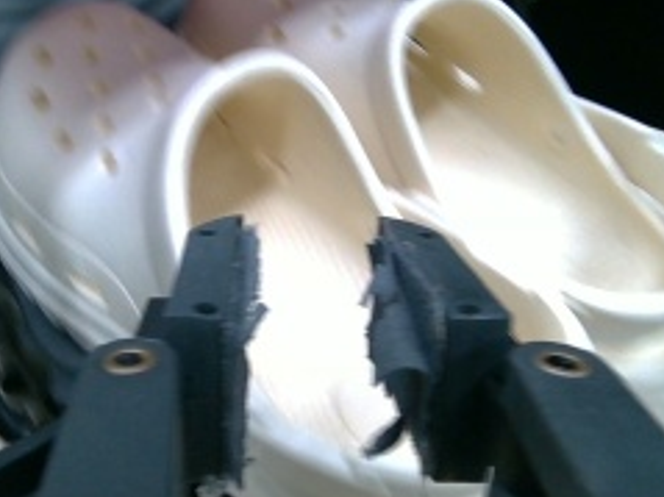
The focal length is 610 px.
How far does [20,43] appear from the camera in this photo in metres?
0.22

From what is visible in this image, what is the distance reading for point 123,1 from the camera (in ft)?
1.06

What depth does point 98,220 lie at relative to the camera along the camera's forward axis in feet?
0.60

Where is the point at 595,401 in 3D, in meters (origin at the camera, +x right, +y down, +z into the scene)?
(0.028, 0.016, 0.068)

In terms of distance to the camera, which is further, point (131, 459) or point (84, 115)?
point (84, 115)

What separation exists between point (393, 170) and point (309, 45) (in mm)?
61

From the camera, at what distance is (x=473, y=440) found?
81 mm

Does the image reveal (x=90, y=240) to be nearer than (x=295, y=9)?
Yes

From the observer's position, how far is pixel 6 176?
19.9 centimetres

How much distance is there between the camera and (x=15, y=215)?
0.648ft

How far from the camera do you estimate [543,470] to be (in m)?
0.06

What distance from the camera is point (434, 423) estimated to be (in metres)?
0.08

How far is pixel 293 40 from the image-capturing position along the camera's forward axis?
23.1cm

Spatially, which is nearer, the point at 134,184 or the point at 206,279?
the point at 206,279

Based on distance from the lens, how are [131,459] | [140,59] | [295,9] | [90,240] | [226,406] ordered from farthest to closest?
[295,9] → [140,59] → [90,240] → [226,406] → [131,459]

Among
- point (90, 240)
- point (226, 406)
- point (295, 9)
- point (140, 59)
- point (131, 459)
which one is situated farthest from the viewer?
point (295, 9)

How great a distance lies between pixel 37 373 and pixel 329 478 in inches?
4.10

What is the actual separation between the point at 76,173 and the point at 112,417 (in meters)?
0.15

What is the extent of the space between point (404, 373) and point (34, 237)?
0.16 meters

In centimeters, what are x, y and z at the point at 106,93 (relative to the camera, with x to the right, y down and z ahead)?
(-8.0, -5.5, 20.6)

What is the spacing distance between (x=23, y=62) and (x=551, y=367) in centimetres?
21.4

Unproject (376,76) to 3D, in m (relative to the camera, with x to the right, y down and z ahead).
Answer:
(0.014, -0.058, 0.207)
